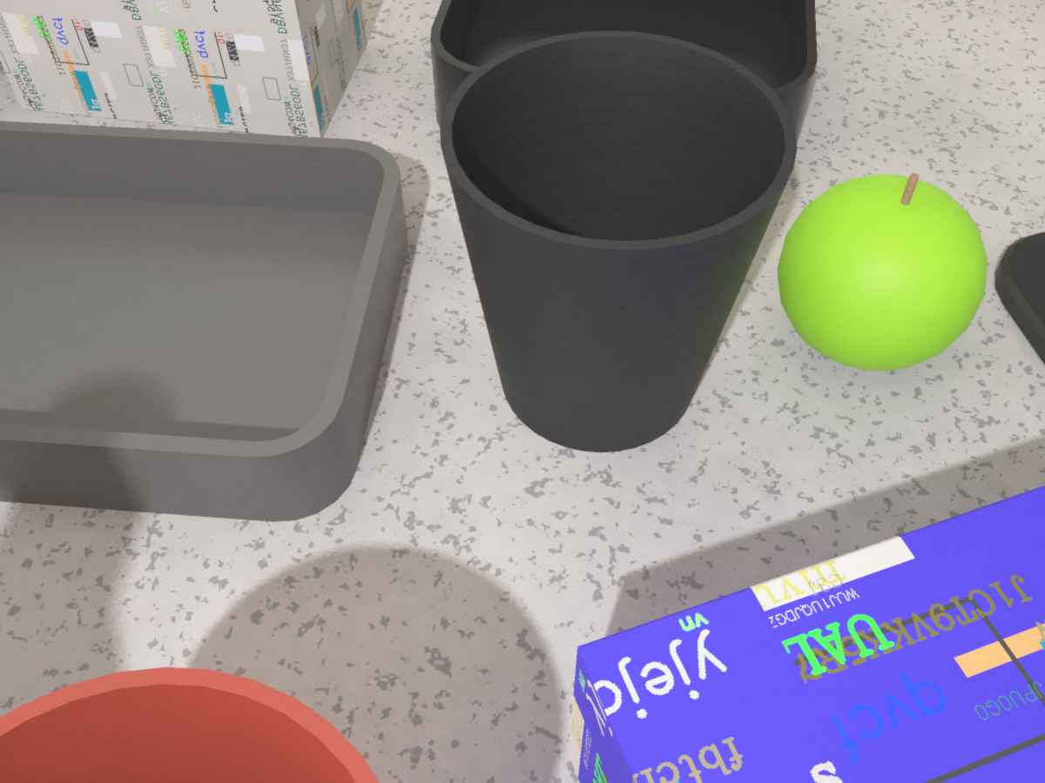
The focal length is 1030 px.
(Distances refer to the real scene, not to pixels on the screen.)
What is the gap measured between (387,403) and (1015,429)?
0.657 feet

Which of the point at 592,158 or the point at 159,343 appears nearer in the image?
the point at 592,158

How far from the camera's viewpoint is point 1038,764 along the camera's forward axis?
0.195 m

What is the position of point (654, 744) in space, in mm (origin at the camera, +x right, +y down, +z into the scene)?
(25, 68, 198)

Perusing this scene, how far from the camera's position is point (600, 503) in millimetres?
308

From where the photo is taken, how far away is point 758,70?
445 mm

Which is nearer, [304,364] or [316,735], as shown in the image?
[316,735]

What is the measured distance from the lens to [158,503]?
302mm

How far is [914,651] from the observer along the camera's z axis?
21.0 cm

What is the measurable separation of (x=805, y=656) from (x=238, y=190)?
0.272 metres

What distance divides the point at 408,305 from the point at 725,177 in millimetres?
121

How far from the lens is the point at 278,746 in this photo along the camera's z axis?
0.606 feet

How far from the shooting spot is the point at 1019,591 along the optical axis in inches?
8.61

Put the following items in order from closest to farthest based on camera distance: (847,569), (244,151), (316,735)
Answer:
(316,735) < (847,569) < (244,151)

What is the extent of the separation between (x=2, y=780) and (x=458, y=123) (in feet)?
0.601

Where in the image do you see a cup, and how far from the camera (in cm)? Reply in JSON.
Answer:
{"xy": [618, 176], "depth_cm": 32.1}

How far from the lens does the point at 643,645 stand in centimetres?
21.1

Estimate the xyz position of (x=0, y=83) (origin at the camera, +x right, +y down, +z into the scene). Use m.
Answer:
(-0.227, -0.134, 0.447)
